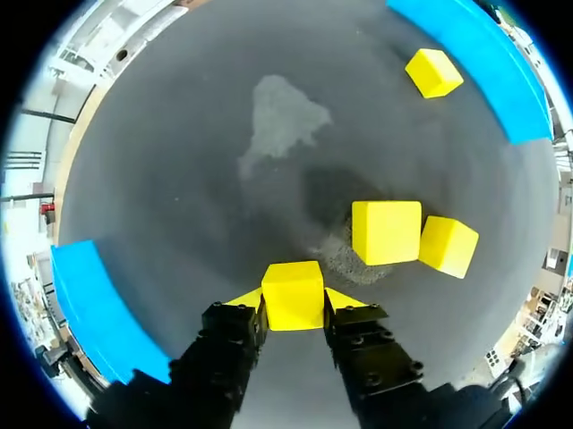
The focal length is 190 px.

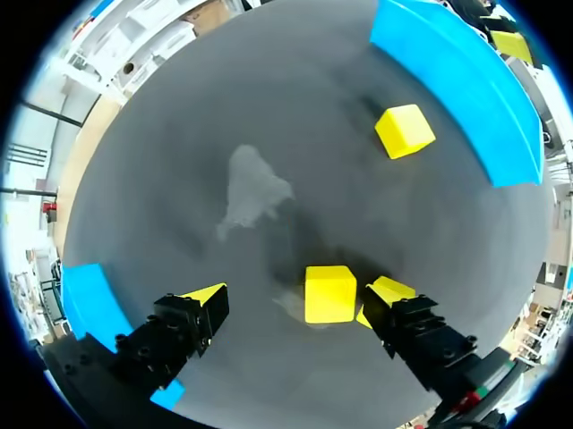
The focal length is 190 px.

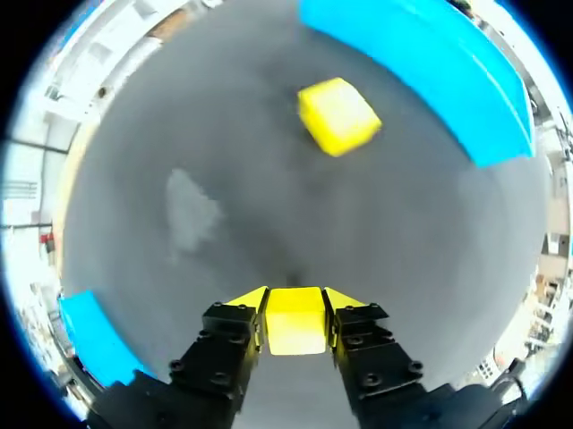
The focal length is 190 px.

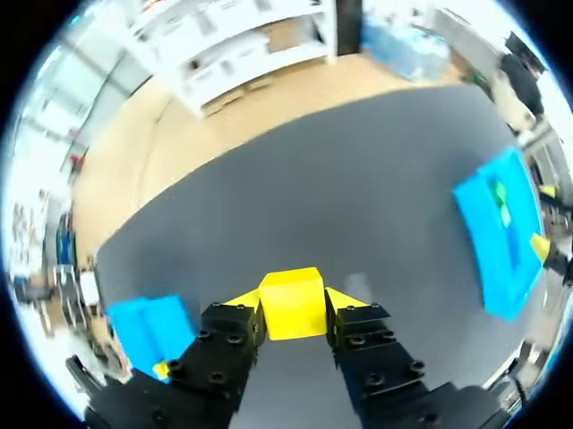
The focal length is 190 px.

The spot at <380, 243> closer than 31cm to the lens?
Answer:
yep
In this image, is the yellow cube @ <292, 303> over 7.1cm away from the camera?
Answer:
yep
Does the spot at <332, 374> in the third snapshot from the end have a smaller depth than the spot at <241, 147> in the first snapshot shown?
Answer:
nope
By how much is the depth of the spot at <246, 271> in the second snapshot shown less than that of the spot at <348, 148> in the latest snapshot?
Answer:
9.6cm
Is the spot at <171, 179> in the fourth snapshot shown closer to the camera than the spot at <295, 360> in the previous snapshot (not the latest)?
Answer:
nope
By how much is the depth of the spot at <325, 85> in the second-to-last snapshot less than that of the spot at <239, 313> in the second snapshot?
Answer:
4.7cm
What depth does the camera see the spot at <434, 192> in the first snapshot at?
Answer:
10.5cm
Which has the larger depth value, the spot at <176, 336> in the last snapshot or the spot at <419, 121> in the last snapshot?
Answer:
the spot at <419, 121> in the last snapshot
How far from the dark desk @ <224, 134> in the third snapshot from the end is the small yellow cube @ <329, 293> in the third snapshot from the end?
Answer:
14.3cm
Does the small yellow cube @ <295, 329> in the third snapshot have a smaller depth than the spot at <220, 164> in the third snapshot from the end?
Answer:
yep
